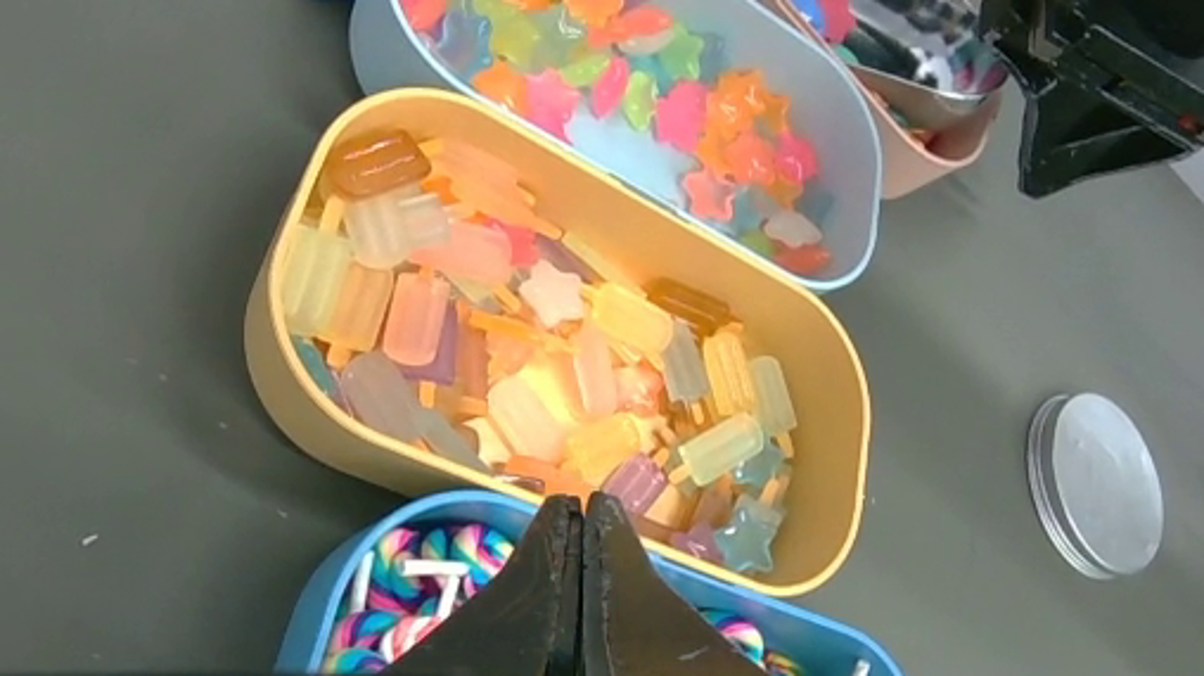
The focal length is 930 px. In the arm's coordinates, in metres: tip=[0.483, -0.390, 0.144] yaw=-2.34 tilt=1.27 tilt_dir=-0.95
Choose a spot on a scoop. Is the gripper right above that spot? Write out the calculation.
Scoop: at (925, 60)
Going straight down, the gripper lands at: (410, 591)
Gap right in the picture ≈ 0.200 m
Gap up in the picture ≈ 0.227 m
Picture right, in the arm's axes = (cos(yaw), sin(yaw)) = (cos(-2.34), sin(-2.34)) = (-0.696, -0.718)
Picture up, in the arm's axes = (-sin(yaw), cos(yaw)) = (0.718, -0.696)
Move = gap right × picture right + gap up × picture up = 0.200 × (-0.696, -0.718) + 0.227 × (0.718, -0.696) = (0.024, -0.302) m
New position = tip + move = (0.483, -0.390) + (0.024, -0.302) = (0.507, -0.692) m
Distance to move = √(0.024² + (-0.302)²) = 0.303 m
Lined up (within 0.02 m)? 0.303 ≥ 0.02, so no
